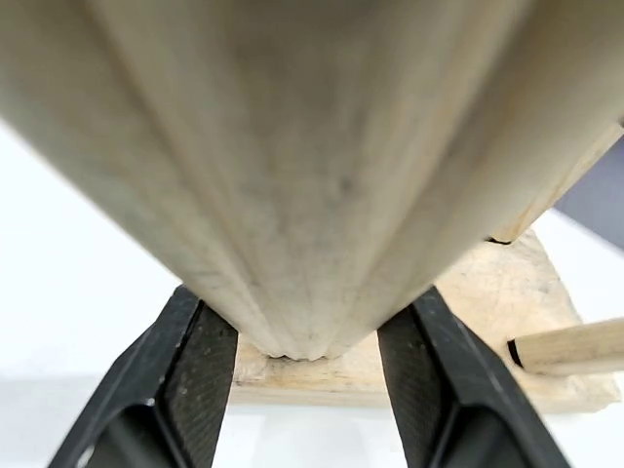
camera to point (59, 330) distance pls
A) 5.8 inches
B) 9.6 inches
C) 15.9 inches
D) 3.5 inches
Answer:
A)
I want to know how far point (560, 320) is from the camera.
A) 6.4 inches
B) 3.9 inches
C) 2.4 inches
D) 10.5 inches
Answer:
A)
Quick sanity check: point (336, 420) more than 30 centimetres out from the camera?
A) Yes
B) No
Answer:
B)
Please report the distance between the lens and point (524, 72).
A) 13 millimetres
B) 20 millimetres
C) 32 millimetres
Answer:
C)
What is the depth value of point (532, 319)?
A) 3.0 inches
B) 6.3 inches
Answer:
B)
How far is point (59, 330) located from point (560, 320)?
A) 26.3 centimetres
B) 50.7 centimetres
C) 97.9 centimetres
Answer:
A)
